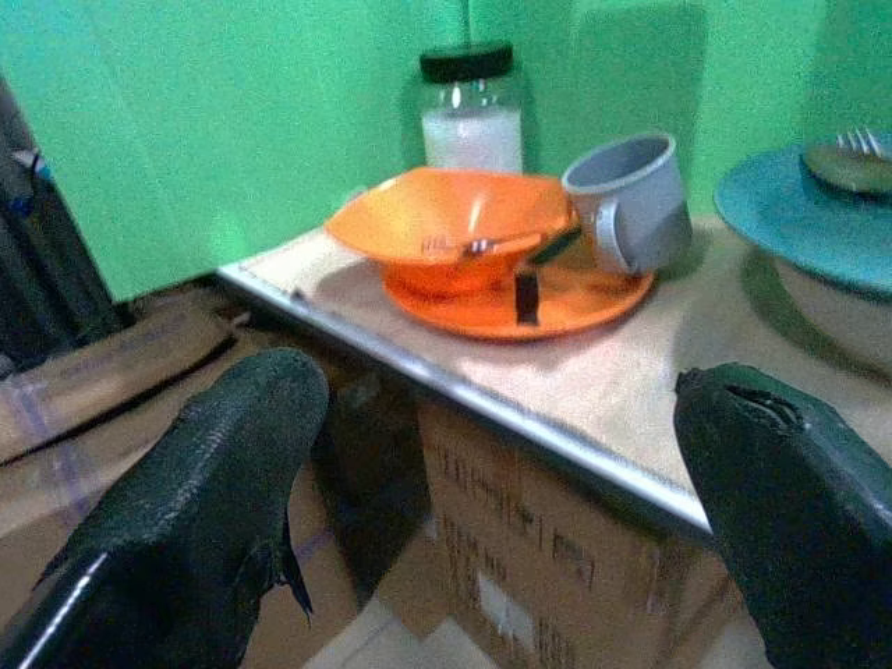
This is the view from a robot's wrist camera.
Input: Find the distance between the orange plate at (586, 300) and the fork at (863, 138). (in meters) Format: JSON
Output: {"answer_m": 0.199}
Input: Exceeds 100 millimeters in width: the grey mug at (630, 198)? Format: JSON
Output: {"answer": false}
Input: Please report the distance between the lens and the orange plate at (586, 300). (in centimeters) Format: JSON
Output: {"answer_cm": 38.8}
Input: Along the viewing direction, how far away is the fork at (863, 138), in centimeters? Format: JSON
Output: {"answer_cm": 35.3}
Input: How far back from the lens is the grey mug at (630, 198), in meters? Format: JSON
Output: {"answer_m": 0.360}
